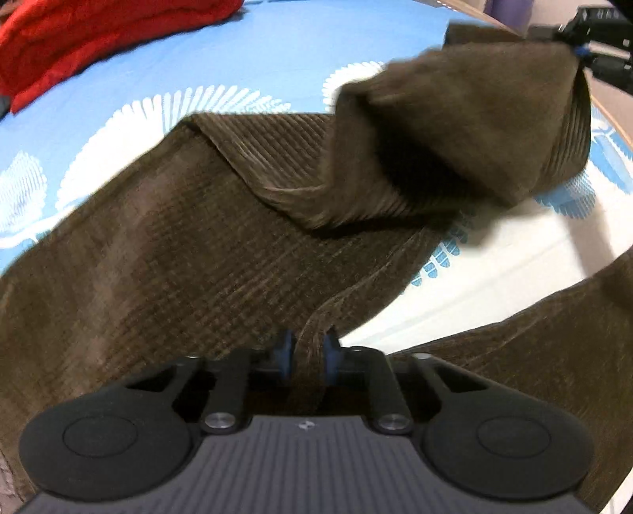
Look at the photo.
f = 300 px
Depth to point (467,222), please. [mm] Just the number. 224
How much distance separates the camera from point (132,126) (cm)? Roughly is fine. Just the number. 27
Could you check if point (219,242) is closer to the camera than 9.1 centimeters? no
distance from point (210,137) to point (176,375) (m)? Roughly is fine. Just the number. 0.20
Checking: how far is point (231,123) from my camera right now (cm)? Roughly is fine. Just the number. 22
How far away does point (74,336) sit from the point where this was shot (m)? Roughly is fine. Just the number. 0.14
